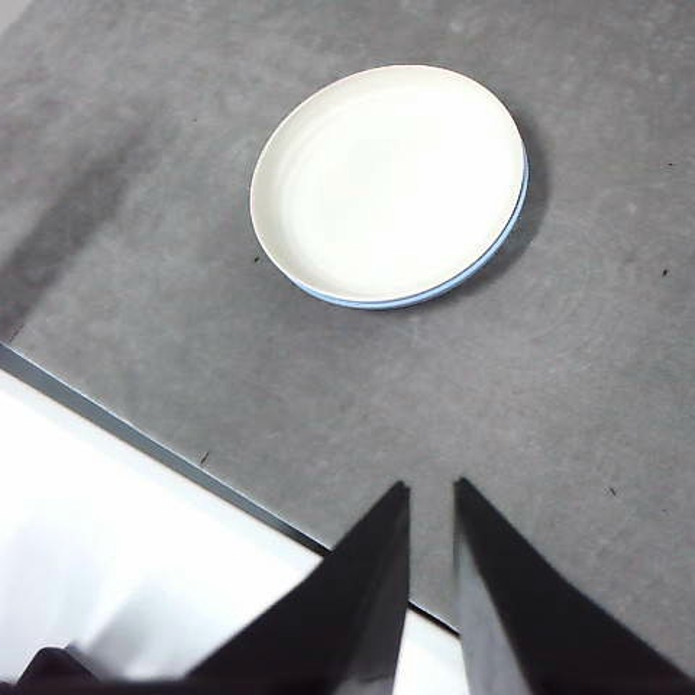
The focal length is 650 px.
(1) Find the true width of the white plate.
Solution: Around 19.9 centimeters
